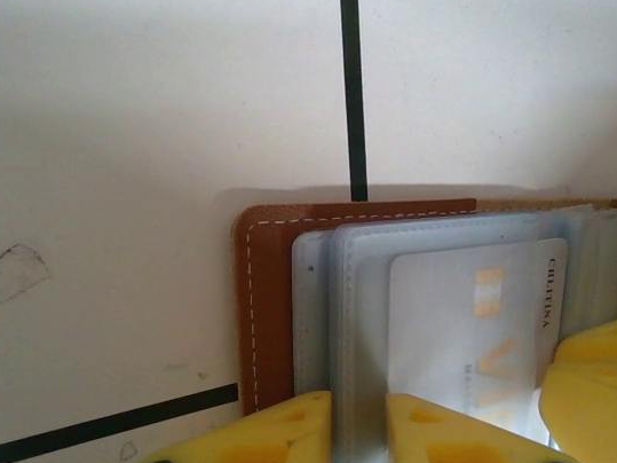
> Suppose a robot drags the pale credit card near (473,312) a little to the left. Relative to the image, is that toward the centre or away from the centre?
toward the centre
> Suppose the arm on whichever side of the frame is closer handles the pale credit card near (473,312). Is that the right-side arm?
yes
